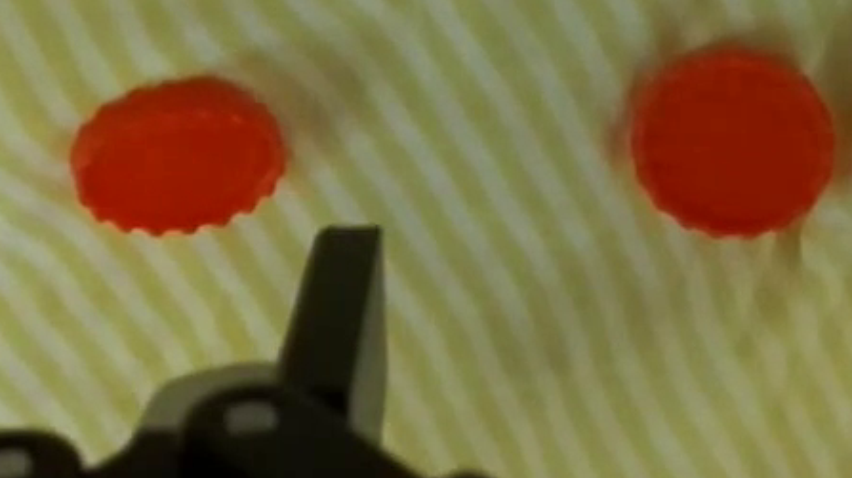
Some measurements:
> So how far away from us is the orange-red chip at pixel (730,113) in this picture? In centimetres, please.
21 cm, roughly.
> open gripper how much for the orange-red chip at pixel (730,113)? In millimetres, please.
I'd put it at 31 mm.
